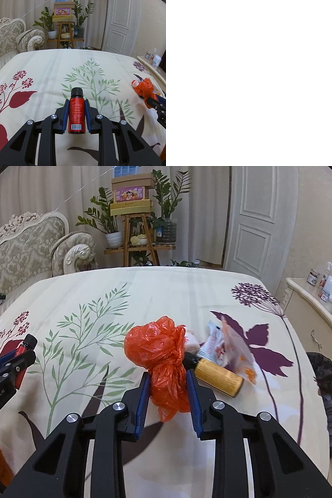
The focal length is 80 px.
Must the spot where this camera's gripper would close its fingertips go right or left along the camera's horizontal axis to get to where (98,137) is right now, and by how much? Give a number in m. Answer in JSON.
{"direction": "right", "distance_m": 0.040}

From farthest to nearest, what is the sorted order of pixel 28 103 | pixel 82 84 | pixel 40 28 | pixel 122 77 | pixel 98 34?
pixel 98 34 → pixel 40 28 → pixel 122 77 → pixel 82 84 → pixel 28 103

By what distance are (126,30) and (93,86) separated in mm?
1804

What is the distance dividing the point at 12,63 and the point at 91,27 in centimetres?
196.8

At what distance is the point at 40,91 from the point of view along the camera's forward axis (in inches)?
6.88

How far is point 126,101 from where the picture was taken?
0.184m

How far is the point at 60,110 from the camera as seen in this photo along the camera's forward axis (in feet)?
0.298

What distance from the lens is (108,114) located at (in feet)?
0.506

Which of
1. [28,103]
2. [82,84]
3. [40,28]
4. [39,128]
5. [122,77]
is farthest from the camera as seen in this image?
[40,28]

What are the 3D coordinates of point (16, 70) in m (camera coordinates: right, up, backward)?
(-0.254, 0.046, -0.223)

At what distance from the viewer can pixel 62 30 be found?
105.6 cm

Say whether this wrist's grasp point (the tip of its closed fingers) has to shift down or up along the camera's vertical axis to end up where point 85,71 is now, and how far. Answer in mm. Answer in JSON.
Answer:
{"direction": "up", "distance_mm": 70}

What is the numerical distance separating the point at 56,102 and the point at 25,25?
1.718 metres

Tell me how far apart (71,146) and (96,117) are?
0.082 metres

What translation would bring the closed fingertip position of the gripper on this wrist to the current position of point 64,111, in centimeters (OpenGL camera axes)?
(-1.2, 0.0, 4.1)

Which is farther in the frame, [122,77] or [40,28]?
[40,28]

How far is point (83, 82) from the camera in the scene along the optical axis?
21.5 centimetres

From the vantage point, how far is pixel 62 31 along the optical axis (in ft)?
3.429

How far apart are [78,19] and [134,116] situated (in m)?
1.296

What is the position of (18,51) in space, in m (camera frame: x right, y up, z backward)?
(-0.968, 0.478, -0.810)

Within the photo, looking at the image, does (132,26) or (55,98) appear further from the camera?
(132,26)

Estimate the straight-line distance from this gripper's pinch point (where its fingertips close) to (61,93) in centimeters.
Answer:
6.4

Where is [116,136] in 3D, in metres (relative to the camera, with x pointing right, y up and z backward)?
(0.036, -0.055, -0.063)

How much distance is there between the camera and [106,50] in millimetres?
2033

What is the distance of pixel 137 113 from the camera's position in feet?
0.517

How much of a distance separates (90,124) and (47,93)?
0.140 meters

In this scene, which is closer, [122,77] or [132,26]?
[122,77]
